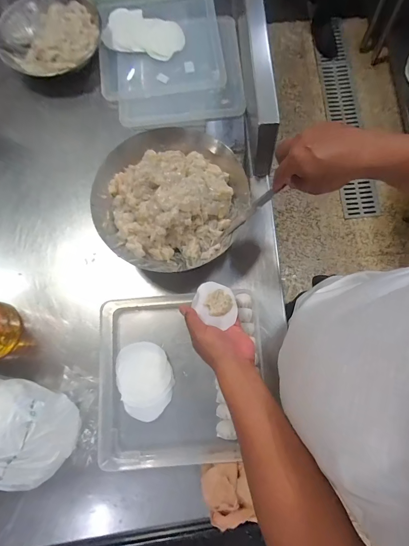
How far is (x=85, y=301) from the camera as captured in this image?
0.584 meters

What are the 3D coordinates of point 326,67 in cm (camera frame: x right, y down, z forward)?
(74.2, -121.5, 175.7)

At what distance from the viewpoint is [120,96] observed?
722 mm

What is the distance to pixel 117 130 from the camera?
28.07 inches

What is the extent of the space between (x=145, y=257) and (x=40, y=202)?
0.984ft

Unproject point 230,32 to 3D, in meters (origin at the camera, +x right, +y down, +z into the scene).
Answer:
(0.072, -0.599, 0.770)

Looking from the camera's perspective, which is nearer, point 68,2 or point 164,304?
point 164,304

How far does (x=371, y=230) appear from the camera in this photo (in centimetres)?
145.0

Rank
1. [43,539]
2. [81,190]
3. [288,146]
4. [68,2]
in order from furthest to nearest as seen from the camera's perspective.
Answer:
[68,2], [81,190], [43,539], [288,146]

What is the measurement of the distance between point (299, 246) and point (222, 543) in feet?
4.223

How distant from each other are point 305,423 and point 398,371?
0.514 feet

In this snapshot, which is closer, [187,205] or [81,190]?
[187,205]

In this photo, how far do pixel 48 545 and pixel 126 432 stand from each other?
0.216 meters

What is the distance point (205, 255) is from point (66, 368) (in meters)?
0.333

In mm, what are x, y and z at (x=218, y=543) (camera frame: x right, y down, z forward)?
(24, 452, 420)

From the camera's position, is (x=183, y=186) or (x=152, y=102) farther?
(x=152, y=102)

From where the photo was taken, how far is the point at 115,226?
56.7cm

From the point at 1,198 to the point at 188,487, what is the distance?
2.343 ft

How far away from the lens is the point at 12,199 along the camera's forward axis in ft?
2.195

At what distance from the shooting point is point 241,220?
0.523 meters

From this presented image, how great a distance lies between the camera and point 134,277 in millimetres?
591

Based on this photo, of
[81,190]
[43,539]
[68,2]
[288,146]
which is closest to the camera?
[288,146]

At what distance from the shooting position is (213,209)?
0.556 metres
